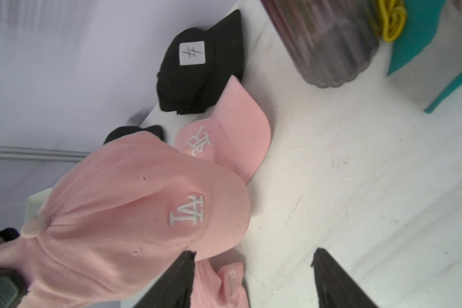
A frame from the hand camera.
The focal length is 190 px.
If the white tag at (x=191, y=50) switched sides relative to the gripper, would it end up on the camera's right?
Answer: yes
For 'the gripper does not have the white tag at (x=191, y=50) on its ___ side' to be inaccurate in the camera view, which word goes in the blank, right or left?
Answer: left
